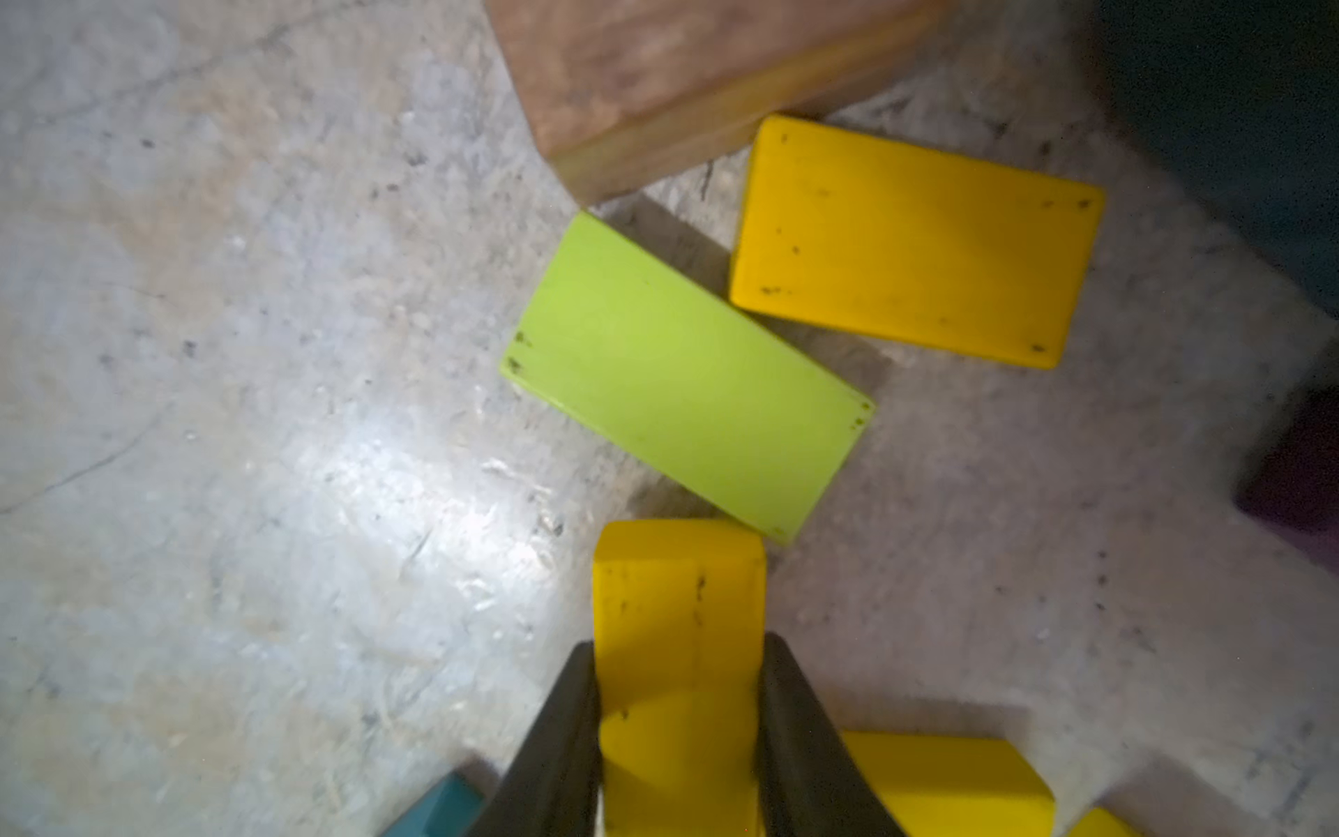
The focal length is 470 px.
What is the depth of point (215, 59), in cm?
8.6
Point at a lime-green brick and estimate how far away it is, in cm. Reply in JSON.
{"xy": [687, 378], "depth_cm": 8.0}
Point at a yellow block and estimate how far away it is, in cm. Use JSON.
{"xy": [676, 578], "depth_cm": 7.8}
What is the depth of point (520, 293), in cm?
9.3
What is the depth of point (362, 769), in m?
0.107
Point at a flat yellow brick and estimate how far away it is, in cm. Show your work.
Position in the image: (911, 240)
Edges: (743, 208), (1083, 282)
Size in the image = sqrt((1083 - 743)^2 + (282 - 208)^2) = 348 px
Real size: about 6.0 cm
Distance = focal length * real size / size in the image = 470 * 6.0 / 348 = 8.1 cm
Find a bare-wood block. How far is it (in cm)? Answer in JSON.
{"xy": [687, 79], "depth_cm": 6.1}
